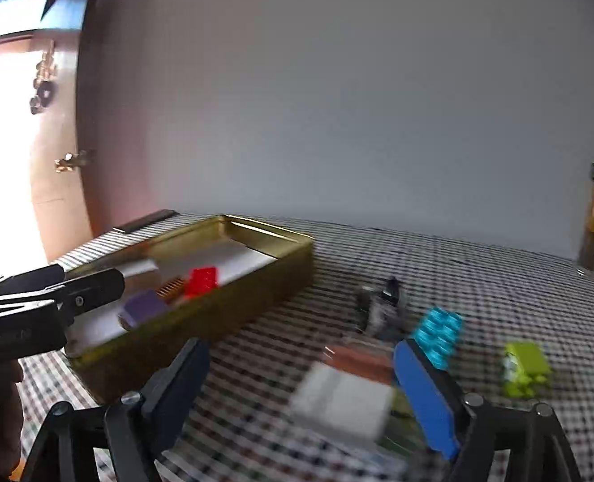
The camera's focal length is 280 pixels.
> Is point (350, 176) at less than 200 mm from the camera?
no
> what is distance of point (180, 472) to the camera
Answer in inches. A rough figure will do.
4 in
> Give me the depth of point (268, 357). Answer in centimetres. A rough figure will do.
21 cm
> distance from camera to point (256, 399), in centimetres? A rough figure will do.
17 cm
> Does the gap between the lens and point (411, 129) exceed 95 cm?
no
